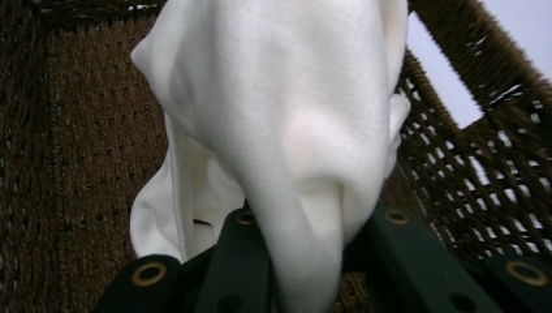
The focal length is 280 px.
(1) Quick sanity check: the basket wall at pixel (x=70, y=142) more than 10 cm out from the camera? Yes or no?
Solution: yes
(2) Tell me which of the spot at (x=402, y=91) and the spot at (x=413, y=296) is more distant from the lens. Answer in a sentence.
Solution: My answer is the spot at (x=402, y=91).
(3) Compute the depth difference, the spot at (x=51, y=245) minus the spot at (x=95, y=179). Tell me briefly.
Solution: About -2.8 cm.
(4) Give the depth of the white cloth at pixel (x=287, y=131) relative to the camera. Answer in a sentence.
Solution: It's roughly 6.5 cm from the lens.
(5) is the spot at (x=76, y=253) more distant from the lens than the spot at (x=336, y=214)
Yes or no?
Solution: yes
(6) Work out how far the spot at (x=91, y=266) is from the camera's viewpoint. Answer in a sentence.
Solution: Its depth is about 18.1 cm.
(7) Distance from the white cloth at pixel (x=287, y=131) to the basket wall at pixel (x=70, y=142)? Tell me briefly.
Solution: Around 21.7 cm, point to point.
